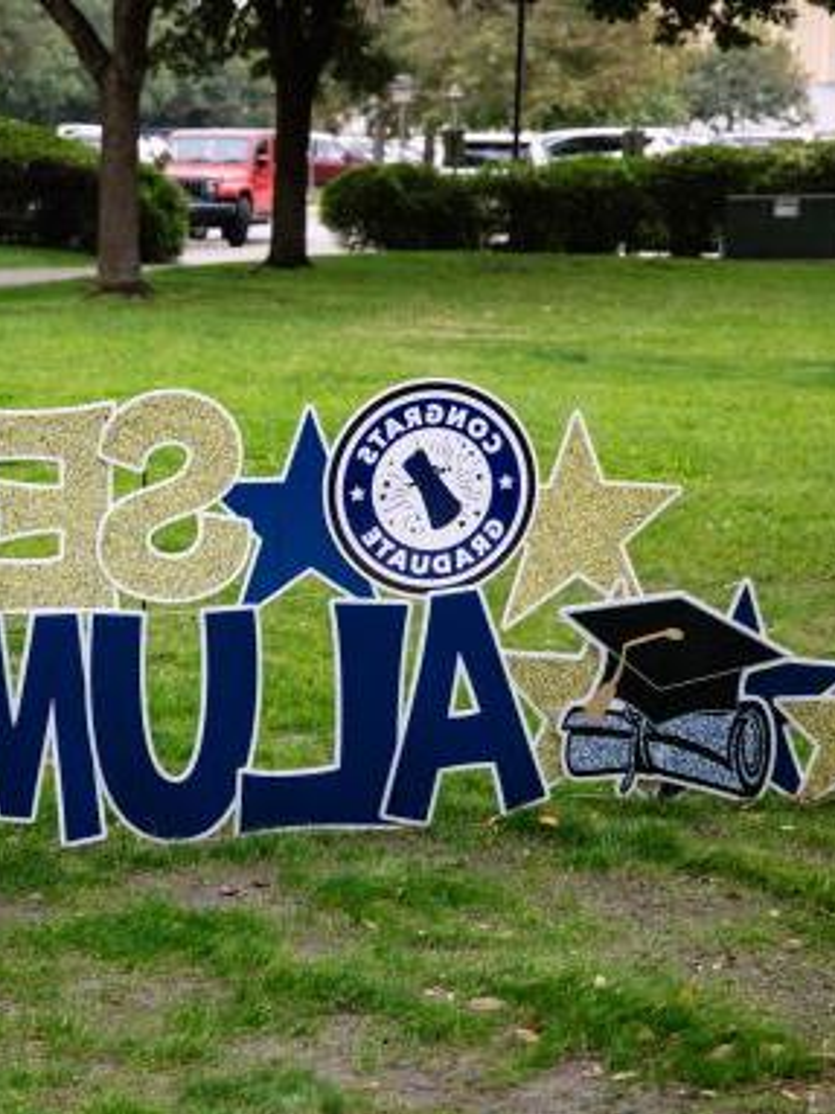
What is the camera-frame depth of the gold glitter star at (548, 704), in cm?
660.2
